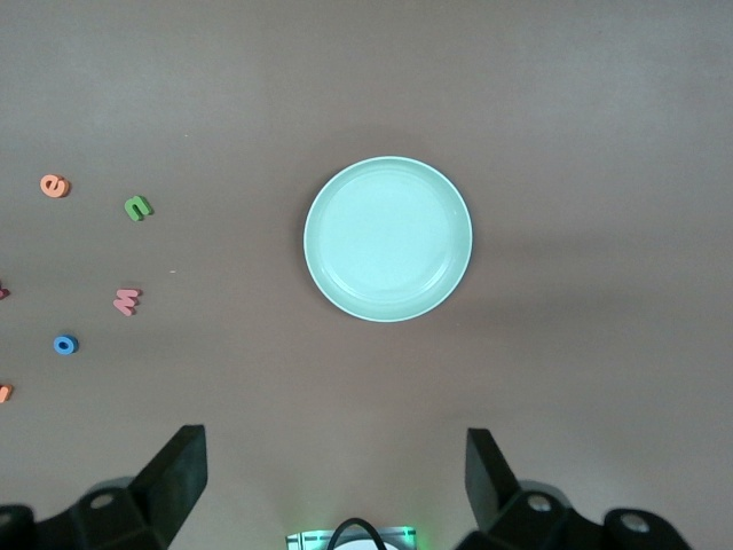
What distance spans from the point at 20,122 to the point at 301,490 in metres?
0.587

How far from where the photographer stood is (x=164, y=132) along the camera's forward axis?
0.499 meters

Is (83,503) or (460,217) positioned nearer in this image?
(83,503)

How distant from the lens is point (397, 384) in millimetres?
603

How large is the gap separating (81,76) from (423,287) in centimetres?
45.3

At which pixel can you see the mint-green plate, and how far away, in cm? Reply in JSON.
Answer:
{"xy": [387, 240], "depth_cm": 54.1}

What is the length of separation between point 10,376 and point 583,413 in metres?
0.779

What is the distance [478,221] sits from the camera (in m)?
0.544

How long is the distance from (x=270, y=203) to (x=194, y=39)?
7.52 inches

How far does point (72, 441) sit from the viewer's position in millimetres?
605

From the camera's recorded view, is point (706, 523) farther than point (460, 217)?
Yes

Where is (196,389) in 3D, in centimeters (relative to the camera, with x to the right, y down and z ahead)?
(-23.2, 15.0, 59.1)

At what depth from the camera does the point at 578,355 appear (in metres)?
0.602

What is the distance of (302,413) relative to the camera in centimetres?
60.9

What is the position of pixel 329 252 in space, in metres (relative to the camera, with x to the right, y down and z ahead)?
(-0.048, -0.029, 0.539)

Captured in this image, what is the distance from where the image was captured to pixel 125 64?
47.8 centimetres

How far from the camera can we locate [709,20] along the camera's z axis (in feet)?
1.616

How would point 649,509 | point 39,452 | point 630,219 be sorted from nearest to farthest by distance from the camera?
point 630,219, point 39,452, point 649,509
